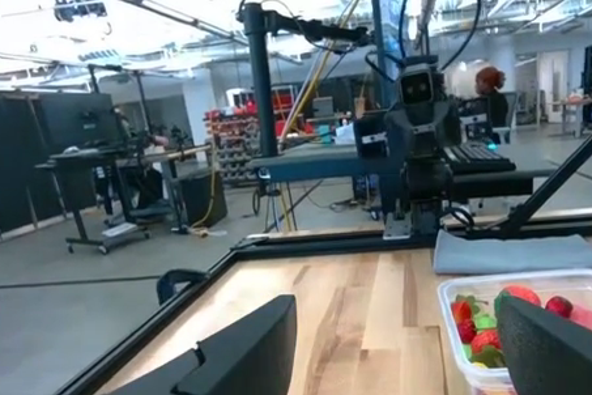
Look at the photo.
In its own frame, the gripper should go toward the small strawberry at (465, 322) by 9.2 centimeters right and 16.1 centimeters down.
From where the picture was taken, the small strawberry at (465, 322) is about 41.3 centimeters away.
